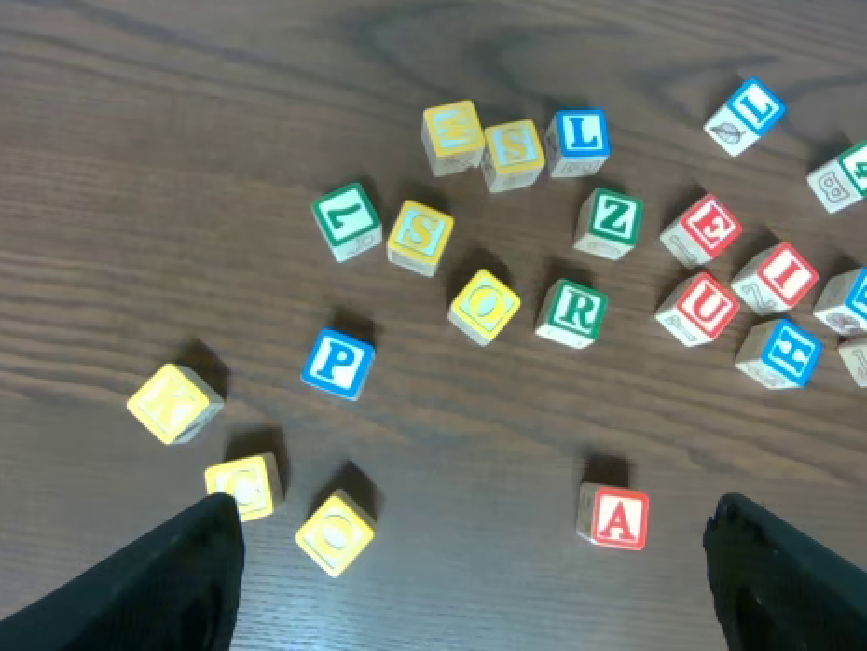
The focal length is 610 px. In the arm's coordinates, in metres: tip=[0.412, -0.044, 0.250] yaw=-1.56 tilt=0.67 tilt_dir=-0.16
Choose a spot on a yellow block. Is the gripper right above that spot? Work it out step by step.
Yellow block: at (336, 532)
Spot straight below the gripper: (406, 466)
Gap right in the image ≈ -0.035 m
Gap up in the image ≈ -0.032 m
Image right, in the arm's axes = (cos(yaw), sin(yaw)) = (cos(-1.56), sin(-1.56)) = (0.011, -1.000)
Image up, in the arm's axes = (-sin(yaw), cos(yaw)) = (1.000, 0.011)
Move = gap right * image right + gap up * image up = -0.035 * (0.011, -1.000) + (-0.032) * (1.000, 0.011) = (-0.032, 0.035) m
Goal = tip + move = (0.412, -0.044) + (-0.032, 0.035) = (0.380, -0.009) m
Distance to move = sqrt((-0.032)^2 + 0.035^2) = 0.047 m
Lined up (within 0.02 m)? 0.047 >= 0.02, so no
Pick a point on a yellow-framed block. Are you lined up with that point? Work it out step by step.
Yellow-framed block: at (245, 476)
Spot straight below the gripper: (406, 466)
Gap right in the image ≈ -0.082 m
Gap up in the image ≈ -0.005 m
Image right, in the arm's axes = (cos(yaw), sin(yaw)) = (cos(-1.56), sin(-1.56)) = (0.011, -1.000)
Image up, in the arm's axes = (-sin(yaw), cos(yaw)) = (1.000, 0.011)
Move = gap right * image right + gap up * image up = -0.082 * (0.011, -1.000) + (-0.005) * (1.000, 0.011) = (-0.006, 0.082) m
Goal = tip + move = (0.412, -0.044) + (-0.006, 0.082) = (0.406, 0.038) m
Distance to move = sqrt((-0.006)^2 + 0.082^2) = 0.082 m
Lined up (within 0.02 m)? 0.082 >= 0.02, so no
